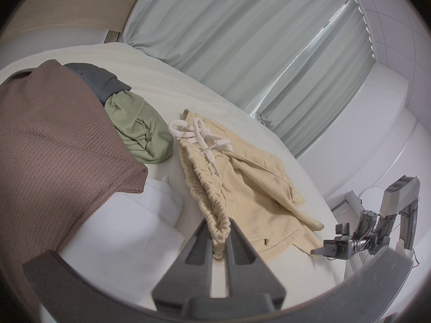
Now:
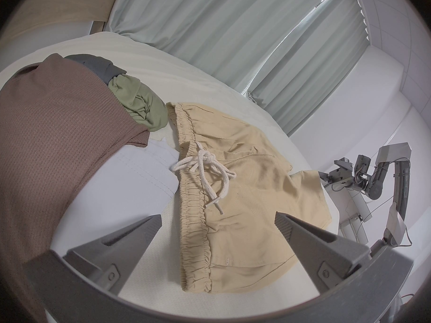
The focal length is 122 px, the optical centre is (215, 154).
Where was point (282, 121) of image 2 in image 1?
[289, 143]
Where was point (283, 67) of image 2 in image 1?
[292, 89]
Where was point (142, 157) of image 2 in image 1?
[134, 212]
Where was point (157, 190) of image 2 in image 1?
[154, 253]
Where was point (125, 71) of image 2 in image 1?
[129, 87]
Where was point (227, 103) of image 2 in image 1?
[237, 127]
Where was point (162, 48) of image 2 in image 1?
[174, 65]
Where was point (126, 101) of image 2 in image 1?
[124, 125]
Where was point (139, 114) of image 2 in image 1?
[138, 143]
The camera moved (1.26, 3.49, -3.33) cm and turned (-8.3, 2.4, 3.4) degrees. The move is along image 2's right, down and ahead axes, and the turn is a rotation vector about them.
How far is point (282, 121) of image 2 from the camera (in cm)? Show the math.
In image 1: (289, 143)
Lens distortion: too large to triangulate
Depth by eye: about 171.5 cm
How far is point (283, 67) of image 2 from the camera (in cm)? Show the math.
In image 1: (292, 89)
Lens distortion: too large to triangulate
Depth by eye: about 104.6 cm
